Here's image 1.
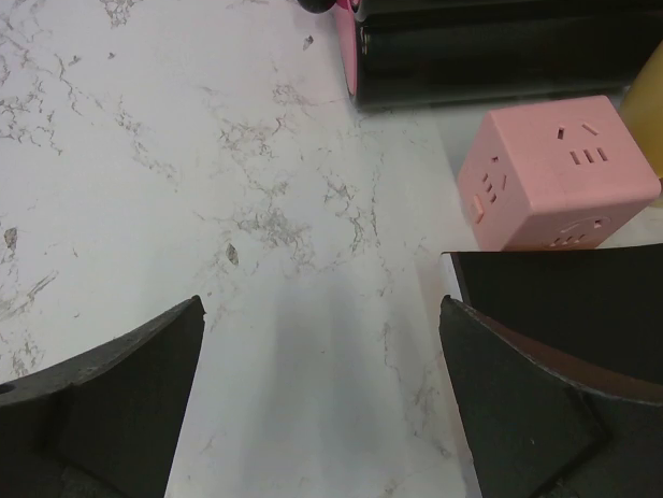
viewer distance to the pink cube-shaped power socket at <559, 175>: 18.0 centimetres.
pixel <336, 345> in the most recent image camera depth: 20.6 centimetres.
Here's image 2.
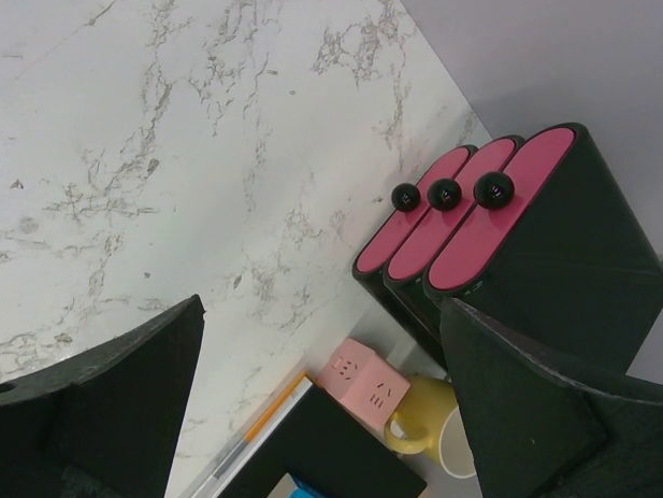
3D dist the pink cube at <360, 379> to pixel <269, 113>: 27.0 centimetres.
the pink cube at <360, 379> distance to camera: 40.0 centimetres.
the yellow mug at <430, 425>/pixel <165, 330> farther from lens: The yellow mug at <430, 425>.
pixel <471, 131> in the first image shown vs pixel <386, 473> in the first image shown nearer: Pixel <386, 473> in the first image shown.
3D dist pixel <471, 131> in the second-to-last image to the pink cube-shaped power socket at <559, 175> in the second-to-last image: 9.8 centimetres.
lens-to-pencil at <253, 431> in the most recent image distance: 40.3 centimetres.
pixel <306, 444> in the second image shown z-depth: 41.3 centimetres.
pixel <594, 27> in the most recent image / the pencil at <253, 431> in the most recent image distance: 47.3 centimetres.
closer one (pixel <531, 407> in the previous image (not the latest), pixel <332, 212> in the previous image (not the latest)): Pixel <531, 407> in the previous image (not the latest).
